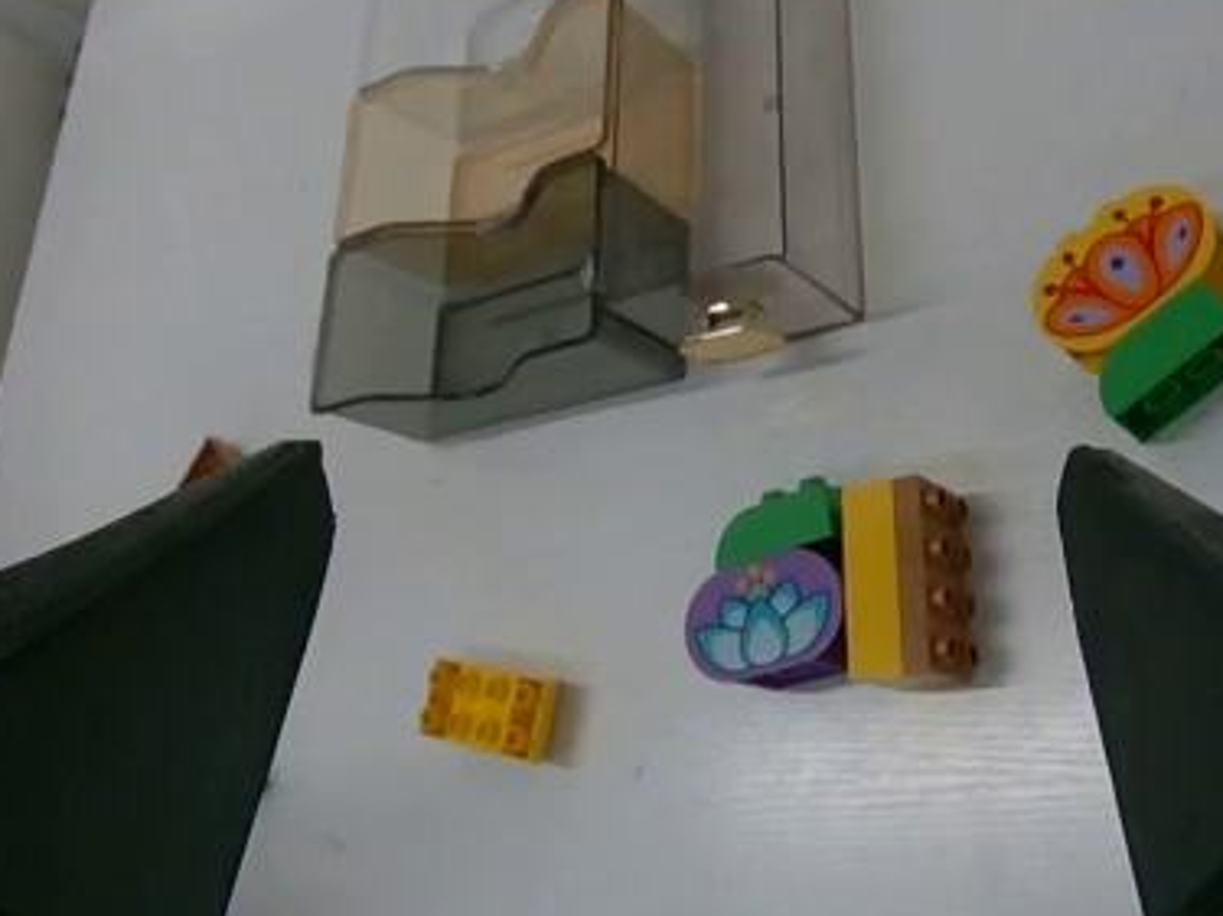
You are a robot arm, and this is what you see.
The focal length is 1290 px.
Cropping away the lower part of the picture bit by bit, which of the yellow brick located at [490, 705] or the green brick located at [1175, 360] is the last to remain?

the green brick

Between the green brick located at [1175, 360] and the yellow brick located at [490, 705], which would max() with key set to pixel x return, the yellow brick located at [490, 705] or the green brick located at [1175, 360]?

the green brick

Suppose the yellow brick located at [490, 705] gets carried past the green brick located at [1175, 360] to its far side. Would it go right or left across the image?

right

